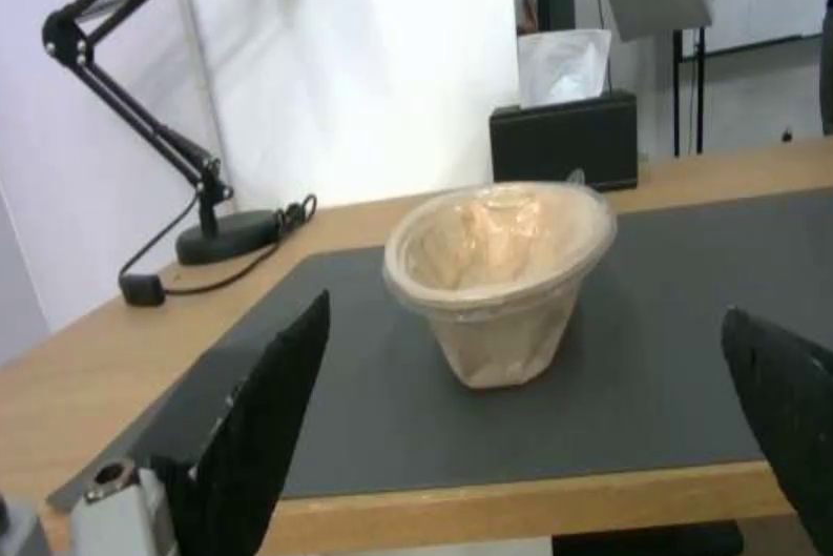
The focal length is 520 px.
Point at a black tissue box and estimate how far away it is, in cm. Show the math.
Position in the image: (546, 141)
Opposite edges: (491, 143), (636, 140)
Span in pixels = √((636 - 491)² + (143 - 140)²) = 145 px
Physical span ≈ 19.1 cm
Depth = focal length · physical span / span in pixels = 520 · 19.1 / 145 = 68.5 cm
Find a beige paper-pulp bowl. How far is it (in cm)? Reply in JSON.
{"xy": [494, 259], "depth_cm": 41.0}
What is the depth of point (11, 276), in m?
0.897
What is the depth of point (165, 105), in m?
0.826
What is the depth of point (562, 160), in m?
0.689
